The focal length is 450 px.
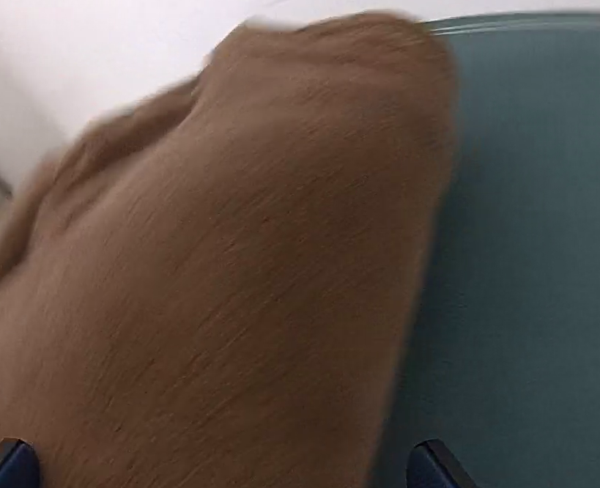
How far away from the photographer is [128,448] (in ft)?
0.308

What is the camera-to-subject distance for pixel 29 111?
0.776 m

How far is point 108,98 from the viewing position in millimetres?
707

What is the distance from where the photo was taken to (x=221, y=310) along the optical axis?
11.1cm

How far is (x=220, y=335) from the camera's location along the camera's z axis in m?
0.109

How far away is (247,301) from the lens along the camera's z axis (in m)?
0.113
